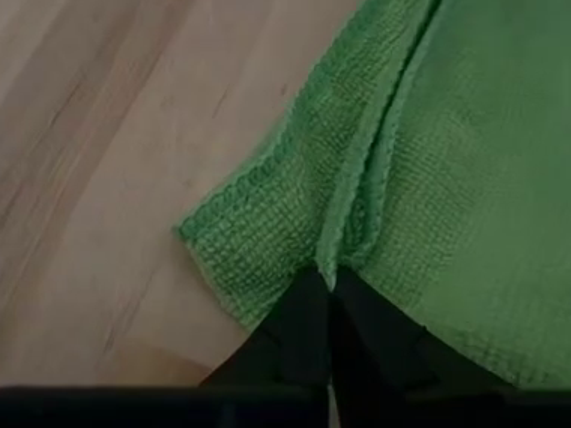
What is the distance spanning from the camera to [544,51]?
5.01 inches

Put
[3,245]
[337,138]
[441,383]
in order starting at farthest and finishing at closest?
[337,138] > [3,245] > [441,383]

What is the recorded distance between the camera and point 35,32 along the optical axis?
0.102m

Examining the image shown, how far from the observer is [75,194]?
96 mm

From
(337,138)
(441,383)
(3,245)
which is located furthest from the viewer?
(337,138)

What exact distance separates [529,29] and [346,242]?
8.0 cm

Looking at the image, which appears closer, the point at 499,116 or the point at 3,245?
the point at 3,245

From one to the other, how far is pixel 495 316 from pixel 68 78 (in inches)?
4.13

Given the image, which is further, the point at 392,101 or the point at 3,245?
the point at 392,101

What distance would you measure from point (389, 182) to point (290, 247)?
0.093 feet

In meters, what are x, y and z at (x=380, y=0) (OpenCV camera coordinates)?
(0.024, -0.053, 0.120)

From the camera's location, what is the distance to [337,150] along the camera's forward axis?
11.0 centimetres

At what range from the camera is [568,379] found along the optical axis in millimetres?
105

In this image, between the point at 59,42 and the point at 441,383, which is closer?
the point at 441,383

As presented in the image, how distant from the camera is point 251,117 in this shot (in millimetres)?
108

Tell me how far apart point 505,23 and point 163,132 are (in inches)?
3.71

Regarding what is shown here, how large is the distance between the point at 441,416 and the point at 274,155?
0.066m

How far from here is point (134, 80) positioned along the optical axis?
10.5cm

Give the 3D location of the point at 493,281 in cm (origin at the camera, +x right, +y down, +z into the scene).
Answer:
(4.7, 1.5, 10.9)

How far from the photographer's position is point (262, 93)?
11.0 centimetres

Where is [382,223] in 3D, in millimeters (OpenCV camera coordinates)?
(21, 2, 108)

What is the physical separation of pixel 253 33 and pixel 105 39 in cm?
3.3

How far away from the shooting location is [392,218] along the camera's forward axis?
0.109m
